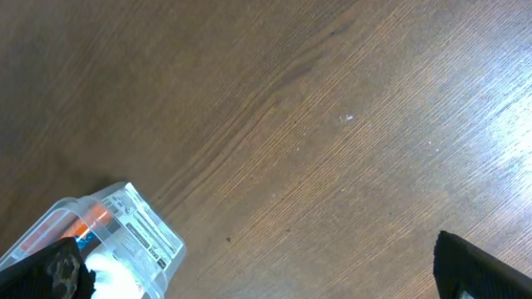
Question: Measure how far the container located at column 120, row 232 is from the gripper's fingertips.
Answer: about 26.3 centimetres

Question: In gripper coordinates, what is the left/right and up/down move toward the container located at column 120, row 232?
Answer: left by 11.9 centimetres, down by 14.9 centimetres

